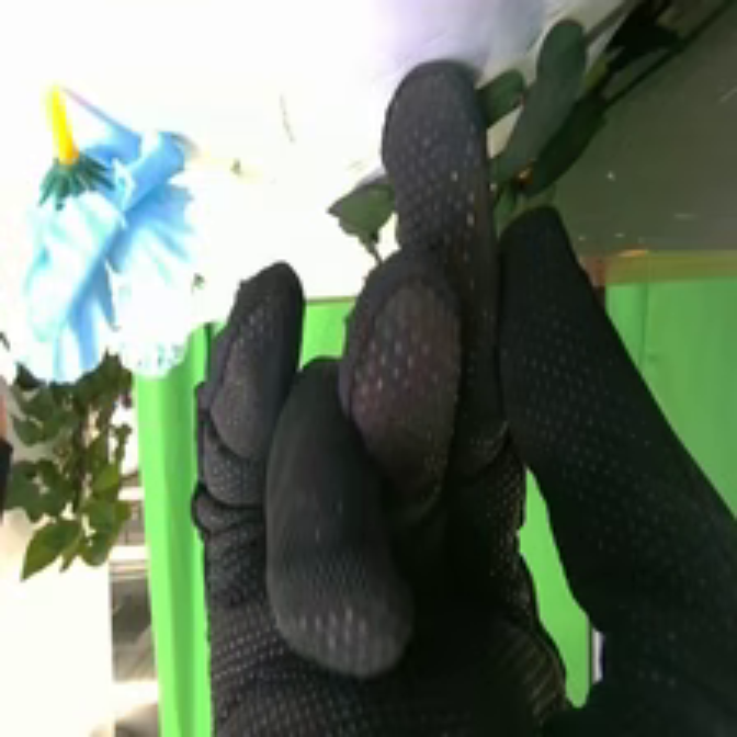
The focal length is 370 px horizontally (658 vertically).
1. Need depth of the point at (47, 554) from the camera. Give it in m. Round it. Return JSON.
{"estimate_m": 2.4}
2. Is the point at (21, 547) or the point at (87, 633) the nearer one? Return JSON.
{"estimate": "point at (21, 547)"}
3. Let me check the distance from the point at (166, 518) to the point at (87, 633). Give it in m. Round it. Return JSON.
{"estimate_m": 2.6}
